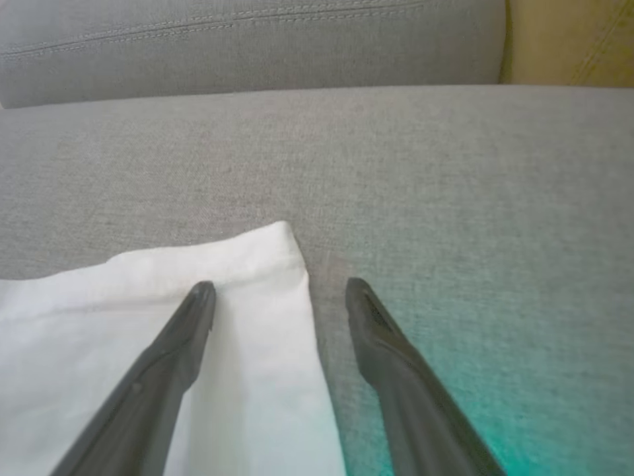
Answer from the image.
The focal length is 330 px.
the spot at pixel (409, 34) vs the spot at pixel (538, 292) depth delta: 7.0 in
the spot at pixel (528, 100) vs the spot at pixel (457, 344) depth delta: 2.3 in
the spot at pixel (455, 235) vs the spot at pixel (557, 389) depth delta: 1.1 in
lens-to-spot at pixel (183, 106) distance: 7.0 in
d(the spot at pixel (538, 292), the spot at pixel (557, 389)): 1.1 in
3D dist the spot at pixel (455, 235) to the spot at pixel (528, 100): 3.3 in
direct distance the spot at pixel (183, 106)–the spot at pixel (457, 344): 6.8 in
